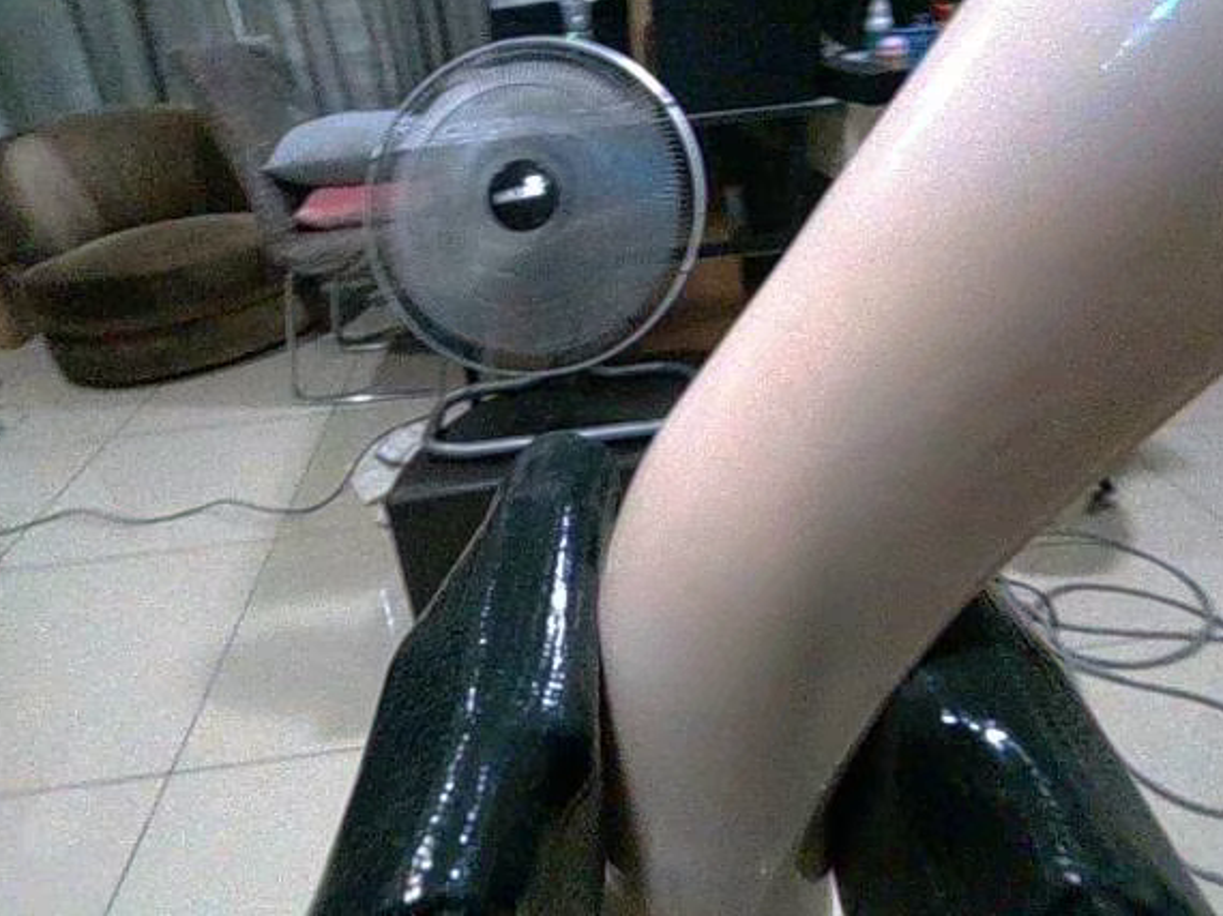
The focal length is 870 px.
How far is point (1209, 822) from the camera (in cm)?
87.7
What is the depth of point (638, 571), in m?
0.063
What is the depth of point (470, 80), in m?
1.072
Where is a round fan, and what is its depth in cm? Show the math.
Pixel: (537, 209)
Edge pixels: (370, 205), (704, 205)
Apparent size = 704 − 370 = 334 px
Physical size ≈ 41.4 cm
Distance from the camera = focal length × physical size ÷ apparent size = 870 × 41.4 ÷ 334 = 107.8 cm
